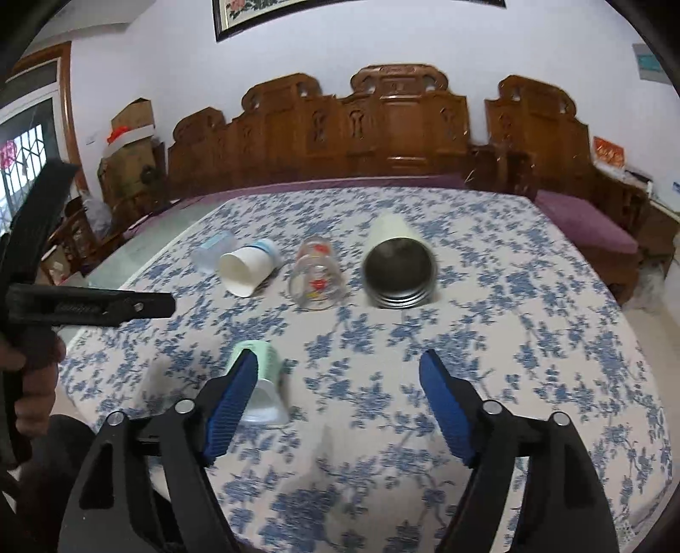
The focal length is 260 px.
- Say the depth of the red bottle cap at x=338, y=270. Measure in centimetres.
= Can't see any red bottle cap
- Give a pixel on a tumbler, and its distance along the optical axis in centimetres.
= x=400, y=272, 32.0 cm
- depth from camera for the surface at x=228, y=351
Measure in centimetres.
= 28.6
